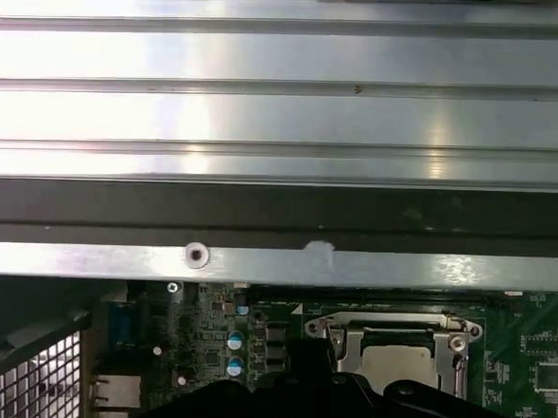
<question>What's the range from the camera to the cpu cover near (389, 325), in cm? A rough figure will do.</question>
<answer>Roughly 22 cm from the viewpoint.</answer>
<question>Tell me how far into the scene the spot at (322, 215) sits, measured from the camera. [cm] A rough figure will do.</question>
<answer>Around 7 cm.</answer>
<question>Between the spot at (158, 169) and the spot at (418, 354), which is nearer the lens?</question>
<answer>Pretty sure it's the spot at (418, 354).</answer>
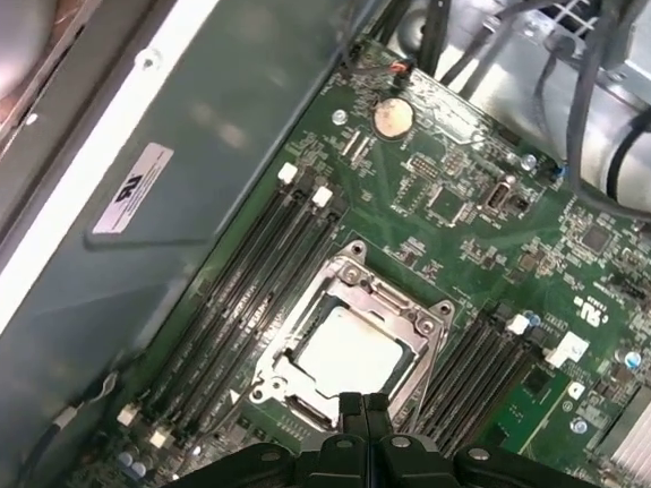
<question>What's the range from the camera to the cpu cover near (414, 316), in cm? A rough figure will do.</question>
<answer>Roughly 23 cm from the viewpoint.</answer>
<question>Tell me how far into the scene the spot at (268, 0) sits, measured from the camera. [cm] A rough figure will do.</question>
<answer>Around 12 cm.</answer>
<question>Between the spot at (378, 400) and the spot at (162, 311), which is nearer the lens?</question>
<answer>Pretty sure it's the spot at (378, 400).</answer>
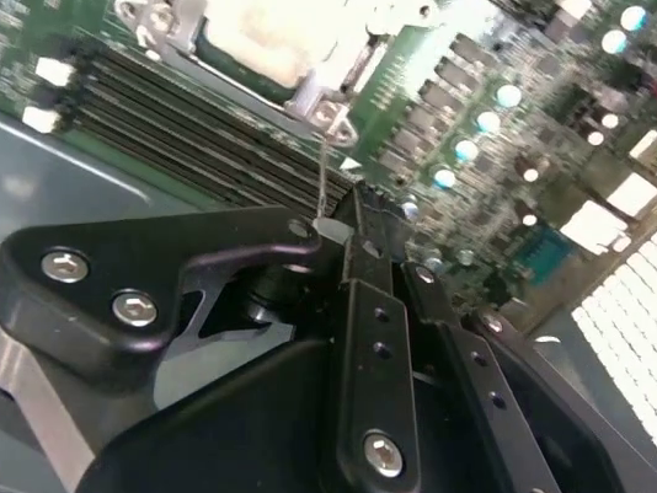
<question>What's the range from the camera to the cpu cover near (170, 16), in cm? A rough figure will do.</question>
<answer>Roughly 17 cm from the viewpoint.</answer>
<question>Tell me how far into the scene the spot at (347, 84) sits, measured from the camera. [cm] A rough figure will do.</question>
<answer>Around 19 cm.</answer>
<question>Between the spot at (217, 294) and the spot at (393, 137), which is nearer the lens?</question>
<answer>Pretty sure it's the spot at (217, 294).</answer>
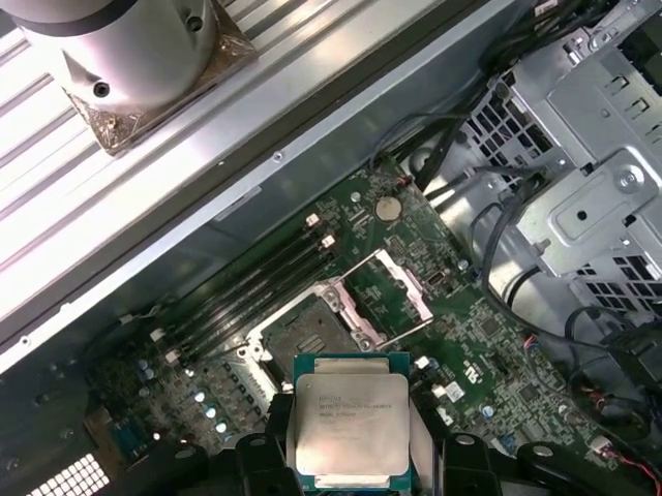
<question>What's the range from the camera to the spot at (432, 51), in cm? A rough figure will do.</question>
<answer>Roughly 18 cm from the viewpoint.</answer>
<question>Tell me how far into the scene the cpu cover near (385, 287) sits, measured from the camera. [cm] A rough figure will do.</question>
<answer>Around 33 cm.</answer>
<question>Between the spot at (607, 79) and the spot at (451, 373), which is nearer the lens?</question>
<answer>Pretty sure it's the spot at (607, 79).</answer>
